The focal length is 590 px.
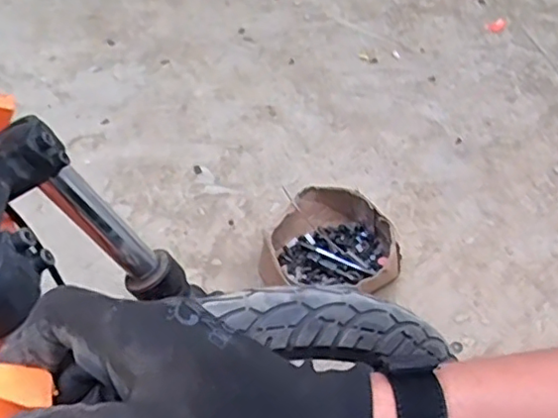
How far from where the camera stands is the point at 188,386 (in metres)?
0.223

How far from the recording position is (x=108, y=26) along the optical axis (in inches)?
53.78

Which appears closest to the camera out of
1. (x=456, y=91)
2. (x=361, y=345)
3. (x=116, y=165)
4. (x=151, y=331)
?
(x=151, y=331)

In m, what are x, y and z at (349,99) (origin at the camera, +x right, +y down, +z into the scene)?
(0.146, -0.225, 1.201)

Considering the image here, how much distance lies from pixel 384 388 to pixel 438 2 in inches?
54.22

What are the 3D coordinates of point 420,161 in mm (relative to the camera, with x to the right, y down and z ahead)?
(268, -89, 1087)

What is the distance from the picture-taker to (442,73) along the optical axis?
1.271 metres

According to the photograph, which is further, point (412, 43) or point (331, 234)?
point (412, 43)

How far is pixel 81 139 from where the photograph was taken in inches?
45.75

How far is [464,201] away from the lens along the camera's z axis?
3.340 ft

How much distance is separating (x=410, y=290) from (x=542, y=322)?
0.205 meters

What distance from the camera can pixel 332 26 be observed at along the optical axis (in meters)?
1.374

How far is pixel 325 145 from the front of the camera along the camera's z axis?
43.68 inches

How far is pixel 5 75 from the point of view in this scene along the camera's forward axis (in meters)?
1.271

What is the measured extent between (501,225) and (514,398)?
2.642 ft

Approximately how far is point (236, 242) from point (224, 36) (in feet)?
1.908

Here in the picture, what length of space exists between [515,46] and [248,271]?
87.3 cm

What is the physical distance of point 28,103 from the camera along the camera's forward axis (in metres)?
1.236

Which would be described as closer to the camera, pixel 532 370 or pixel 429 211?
pixel 532 370

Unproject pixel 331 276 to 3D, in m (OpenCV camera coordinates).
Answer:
(0.082, 0.104, 0.901)

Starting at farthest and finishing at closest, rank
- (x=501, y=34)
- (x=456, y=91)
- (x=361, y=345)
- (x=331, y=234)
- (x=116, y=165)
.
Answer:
(x=501, y=34) → (x=456, y=91) → (x=116, y=165) → (x=331, y=234) → (x=361, y=345)

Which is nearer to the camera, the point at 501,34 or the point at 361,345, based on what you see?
the point at 361,345

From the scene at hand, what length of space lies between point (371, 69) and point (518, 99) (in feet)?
1.049
